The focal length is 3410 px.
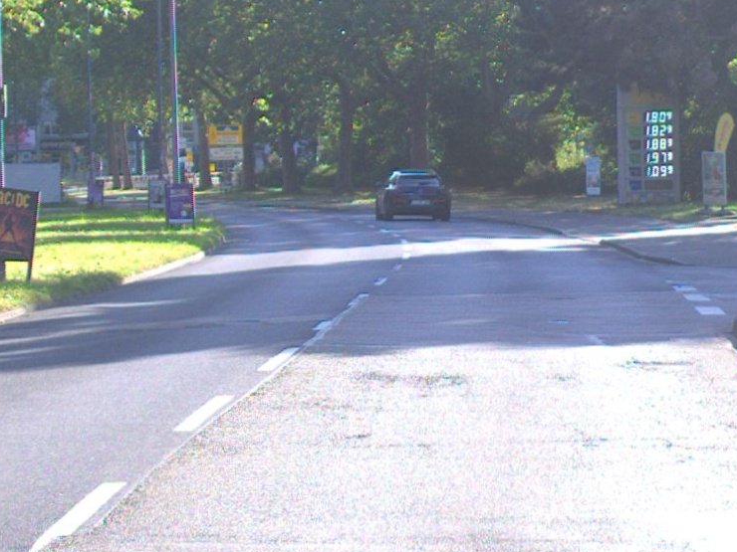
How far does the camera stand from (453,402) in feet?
72.6

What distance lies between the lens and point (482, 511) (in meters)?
15.1

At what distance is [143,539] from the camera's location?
13945 mm

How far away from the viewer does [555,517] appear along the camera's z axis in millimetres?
14838

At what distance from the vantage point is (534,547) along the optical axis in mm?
13625

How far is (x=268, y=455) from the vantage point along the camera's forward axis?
17.8 m

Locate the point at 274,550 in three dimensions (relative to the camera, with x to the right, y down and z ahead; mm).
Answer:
(-372, 1083, 13602)

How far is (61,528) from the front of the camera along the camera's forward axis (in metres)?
14.6

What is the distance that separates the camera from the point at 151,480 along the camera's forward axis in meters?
16.6

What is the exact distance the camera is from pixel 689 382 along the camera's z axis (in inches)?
969

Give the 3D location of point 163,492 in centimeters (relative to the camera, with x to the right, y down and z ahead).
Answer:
(-95, 100, 1594)
